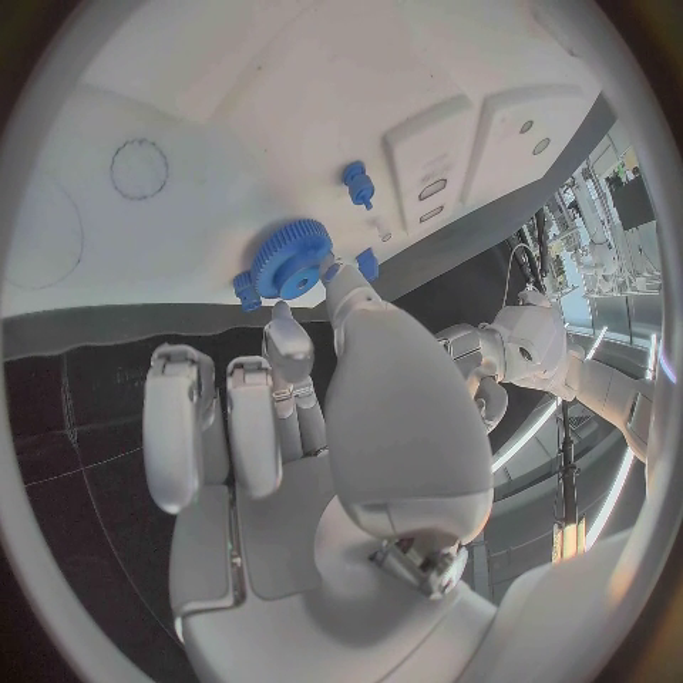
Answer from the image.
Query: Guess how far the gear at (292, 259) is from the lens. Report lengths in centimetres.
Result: Approximately 11.5 centimetres.
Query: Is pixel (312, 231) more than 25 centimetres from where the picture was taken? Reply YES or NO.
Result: NO
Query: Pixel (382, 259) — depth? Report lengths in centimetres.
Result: 23.7 centimetres or so.
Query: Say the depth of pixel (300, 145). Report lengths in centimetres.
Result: Roughly 6.6 centimetres from the viewpoint.
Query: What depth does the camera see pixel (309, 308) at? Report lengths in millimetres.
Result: The depth is 299 millimetres.
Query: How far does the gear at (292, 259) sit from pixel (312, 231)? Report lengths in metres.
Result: Estimated: 0.019 metres.
